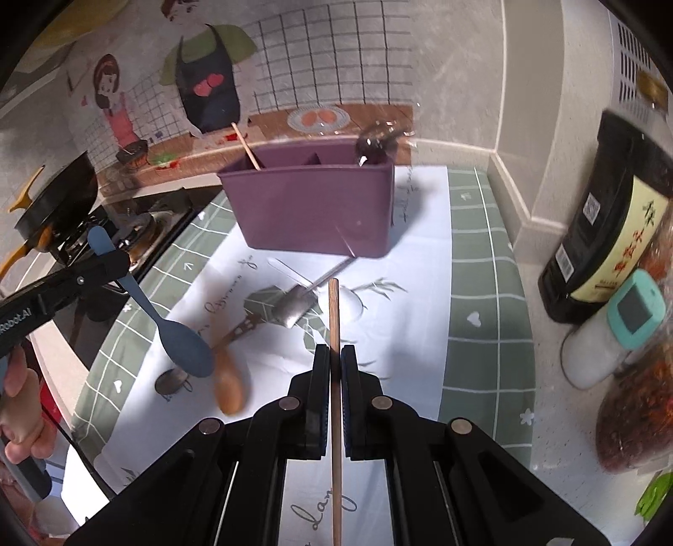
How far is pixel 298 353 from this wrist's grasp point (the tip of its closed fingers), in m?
0.102

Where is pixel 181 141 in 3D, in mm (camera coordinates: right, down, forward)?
(-381, -355, 482)

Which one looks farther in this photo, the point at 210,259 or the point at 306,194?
the point at 210,259

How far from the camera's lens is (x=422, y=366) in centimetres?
20.0

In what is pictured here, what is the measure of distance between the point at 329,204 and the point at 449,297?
0.489ft

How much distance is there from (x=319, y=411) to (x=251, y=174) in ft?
0.760

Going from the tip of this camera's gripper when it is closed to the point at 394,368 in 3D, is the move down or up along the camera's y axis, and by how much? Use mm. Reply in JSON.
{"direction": "down", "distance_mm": 32}

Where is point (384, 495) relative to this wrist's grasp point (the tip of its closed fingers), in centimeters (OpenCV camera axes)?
(3.4, 11.4, 0.8)

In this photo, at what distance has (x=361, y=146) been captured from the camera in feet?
0.808

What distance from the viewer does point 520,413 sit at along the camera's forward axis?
14.2 cm

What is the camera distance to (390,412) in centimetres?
7.5

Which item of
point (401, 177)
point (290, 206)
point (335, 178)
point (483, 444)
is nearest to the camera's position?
point (483, 444)

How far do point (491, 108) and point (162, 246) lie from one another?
576mm

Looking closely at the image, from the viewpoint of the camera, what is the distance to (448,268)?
0.852 feet

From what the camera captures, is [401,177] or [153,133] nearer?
[401,177]

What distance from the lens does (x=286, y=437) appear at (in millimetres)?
69

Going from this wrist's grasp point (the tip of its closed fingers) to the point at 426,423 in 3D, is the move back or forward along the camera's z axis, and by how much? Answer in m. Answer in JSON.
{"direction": "back", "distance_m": 0.058}

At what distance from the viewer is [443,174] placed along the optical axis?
36.7 centimetres

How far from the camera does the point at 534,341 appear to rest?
0.194 metres

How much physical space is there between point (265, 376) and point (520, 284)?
0.867ft

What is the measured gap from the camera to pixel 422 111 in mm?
333

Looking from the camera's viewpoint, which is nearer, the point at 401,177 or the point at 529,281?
the point at 529,281

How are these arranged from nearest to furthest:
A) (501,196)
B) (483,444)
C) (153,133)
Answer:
(483,444) < (501,196) < (153,133)

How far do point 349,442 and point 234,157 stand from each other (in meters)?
0.574

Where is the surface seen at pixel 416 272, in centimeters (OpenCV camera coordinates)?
(8.5, -1.4, 26.4)

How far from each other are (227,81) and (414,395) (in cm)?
57.8

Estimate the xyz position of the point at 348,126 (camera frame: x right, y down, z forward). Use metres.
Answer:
(0.021, -0.279, 0.392)
